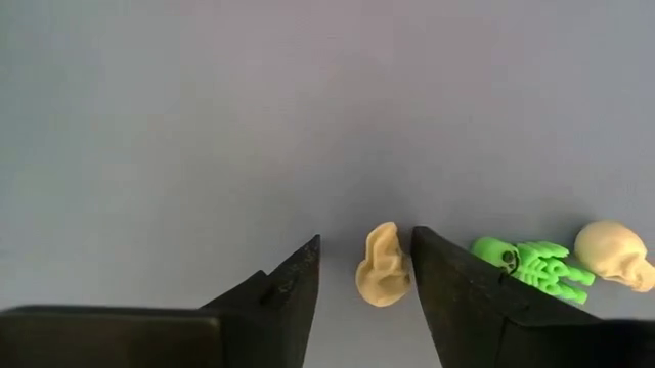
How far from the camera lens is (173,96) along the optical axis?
4.00 inches

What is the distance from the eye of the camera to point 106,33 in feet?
0.326

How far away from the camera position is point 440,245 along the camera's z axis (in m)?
0.088

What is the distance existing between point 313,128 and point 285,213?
0.093 feet

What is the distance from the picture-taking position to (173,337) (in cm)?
3.6

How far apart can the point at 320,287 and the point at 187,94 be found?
7.4 centimetres

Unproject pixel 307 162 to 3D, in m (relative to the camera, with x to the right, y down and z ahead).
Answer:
(-0.007, -0.008, 0.104)

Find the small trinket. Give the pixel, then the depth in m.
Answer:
[384, 267], 0.097 m

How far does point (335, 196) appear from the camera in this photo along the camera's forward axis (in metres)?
0.105

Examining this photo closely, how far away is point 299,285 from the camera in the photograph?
0.070 meters

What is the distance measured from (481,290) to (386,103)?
6.0cm

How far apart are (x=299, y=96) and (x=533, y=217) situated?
8.4 centimetres

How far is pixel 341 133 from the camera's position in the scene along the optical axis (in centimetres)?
10.3

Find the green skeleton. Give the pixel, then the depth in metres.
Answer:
(532, 268), 0.096 metres

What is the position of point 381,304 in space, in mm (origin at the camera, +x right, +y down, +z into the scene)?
(15, 35, 99)

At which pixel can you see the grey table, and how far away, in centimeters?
(306, 102), 10.2 centimeters

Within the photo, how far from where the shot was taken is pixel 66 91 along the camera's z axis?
10.1cm
